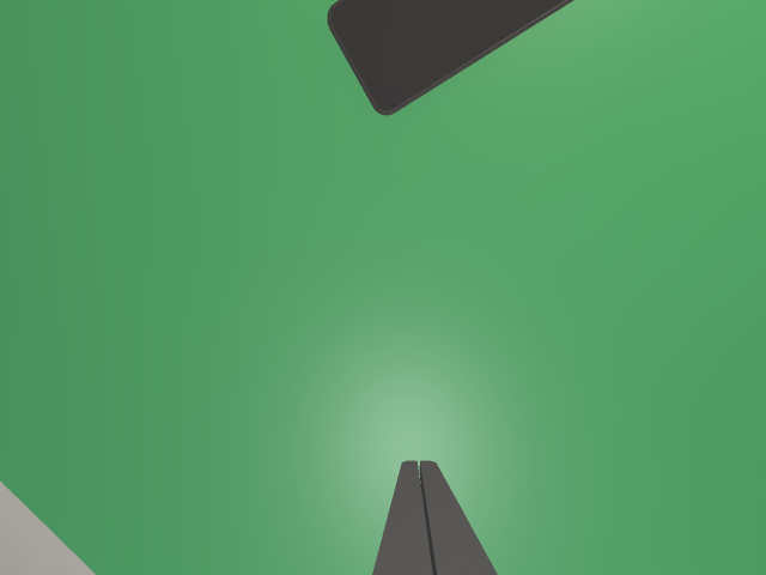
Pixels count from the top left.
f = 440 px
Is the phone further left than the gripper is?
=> No.
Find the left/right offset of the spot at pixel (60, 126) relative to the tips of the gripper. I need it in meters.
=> left by 0.219
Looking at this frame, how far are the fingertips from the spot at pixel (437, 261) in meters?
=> 0.183
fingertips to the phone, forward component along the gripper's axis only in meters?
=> 0.169
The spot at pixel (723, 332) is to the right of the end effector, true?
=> Yes.
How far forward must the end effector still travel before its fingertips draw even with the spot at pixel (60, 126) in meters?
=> 0.175
